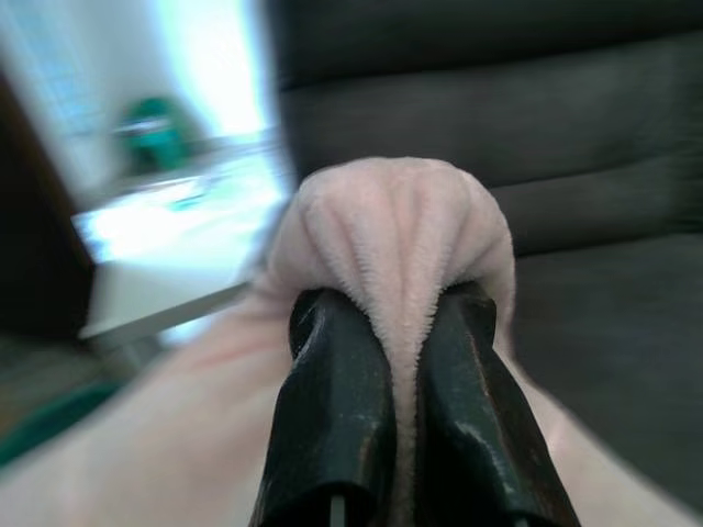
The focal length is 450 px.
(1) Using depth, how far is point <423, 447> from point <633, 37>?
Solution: Close to 34.1 inches.
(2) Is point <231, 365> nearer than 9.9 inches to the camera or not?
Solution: Yes
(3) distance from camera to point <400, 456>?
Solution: Estimated at 2.5 inches.
